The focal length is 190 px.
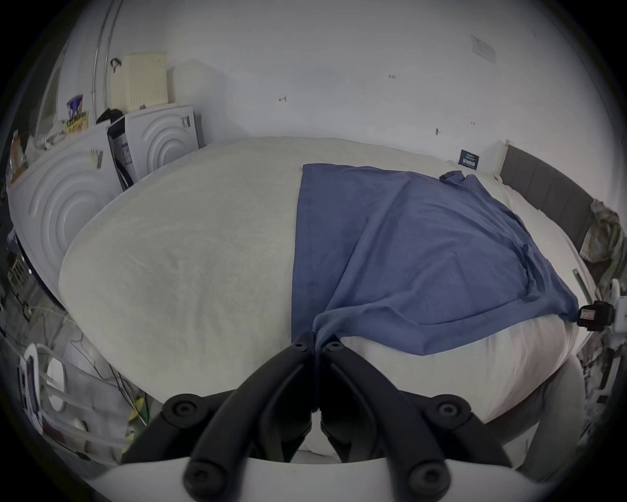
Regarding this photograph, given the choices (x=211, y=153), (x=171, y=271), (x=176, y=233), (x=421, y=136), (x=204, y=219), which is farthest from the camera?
(x=421, y=136)

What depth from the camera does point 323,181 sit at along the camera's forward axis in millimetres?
373

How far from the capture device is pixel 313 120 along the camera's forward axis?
3.122 feet

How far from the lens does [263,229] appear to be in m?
0.255

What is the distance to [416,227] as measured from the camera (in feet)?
0.853

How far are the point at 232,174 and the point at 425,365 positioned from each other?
52.5 centimetres

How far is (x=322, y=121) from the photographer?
949 millimetres

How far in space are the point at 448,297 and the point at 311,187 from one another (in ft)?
0.988

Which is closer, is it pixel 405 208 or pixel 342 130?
pixel 405 208

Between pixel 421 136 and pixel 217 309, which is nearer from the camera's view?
pixel 217 309

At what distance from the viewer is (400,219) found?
0.892 ft

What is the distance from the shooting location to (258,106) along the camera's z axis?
35.91 inches

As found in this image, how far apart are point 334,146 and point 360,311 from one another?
0.762 meters

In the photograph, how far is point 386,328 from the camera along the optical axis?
0.470 ft

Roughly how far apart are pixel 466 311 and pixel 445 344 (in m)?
0.051

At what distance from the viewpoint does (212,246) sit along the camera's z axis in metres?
0.227

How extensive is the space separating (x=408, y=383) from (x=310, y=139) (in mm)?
1023

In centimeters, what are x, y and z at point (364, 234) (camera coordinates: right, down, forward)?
(6.6, -2.2, 23.5)

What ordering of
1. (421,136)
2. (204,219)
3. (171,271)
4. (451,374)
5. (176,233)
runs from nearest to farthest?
1. (451,374)
2. (171,271)
3. (176,233)
4. (204,219)
5. (421,136)

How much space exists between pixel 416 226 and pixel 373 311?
7.07 inches

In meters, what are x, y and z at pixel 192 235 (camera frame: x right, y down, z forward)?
(-0.185, -0.024, 0.244)

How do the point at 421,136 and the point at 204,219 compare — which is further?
the point at 421,136

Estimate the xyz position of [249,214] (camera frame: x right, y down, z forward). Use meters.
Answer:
(-0.104, -0.060, 0.284)
